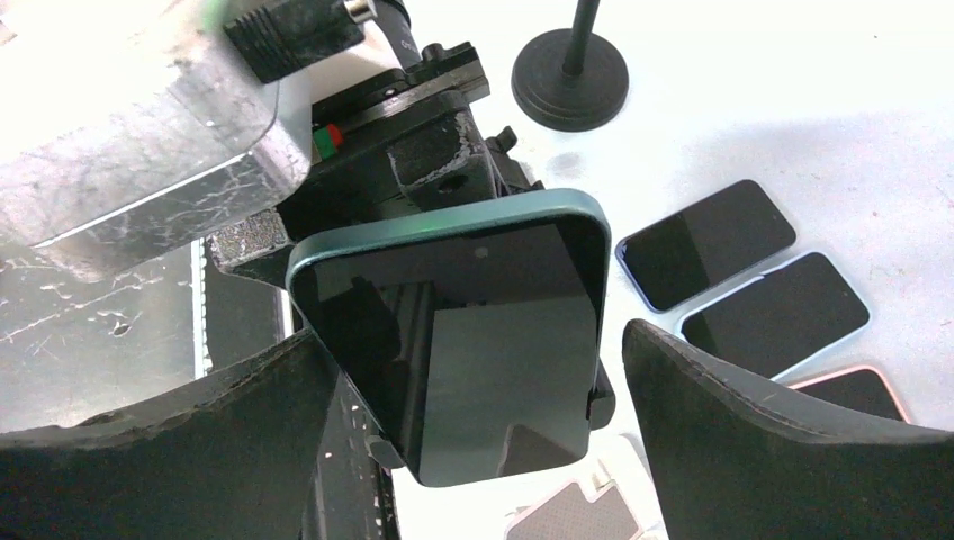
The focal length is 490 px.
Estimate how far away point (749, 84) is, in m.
0.474
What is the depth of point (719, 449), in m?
0.087
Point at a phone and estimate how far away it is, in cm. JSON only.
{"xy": [730, 231], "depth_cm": 41.4}
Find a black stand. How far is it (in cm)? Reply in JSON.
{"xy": [570, 75], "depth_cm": 45.6}
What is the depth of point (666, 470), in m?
0.113
